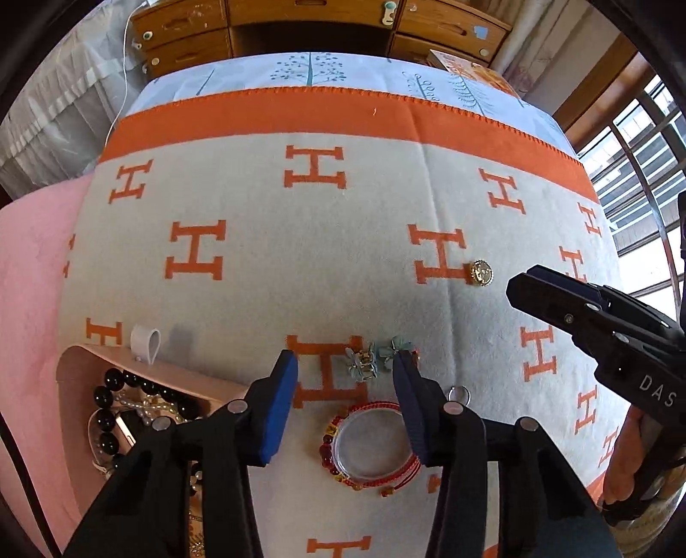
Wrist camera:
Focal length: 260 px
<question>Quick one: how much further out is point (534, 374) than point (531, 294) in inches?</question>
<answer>2.2</answer>
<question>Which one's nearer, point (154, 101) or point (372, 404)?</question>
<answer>point (372, 404)</answer>
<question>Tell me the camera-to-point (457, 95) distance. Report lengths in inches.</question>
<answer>9.4</answer>
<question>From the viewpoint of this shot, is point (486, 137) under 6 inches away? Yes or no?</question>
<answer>no</answer>
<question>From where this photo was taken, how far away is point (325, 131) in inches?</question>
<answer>7.7</answer>
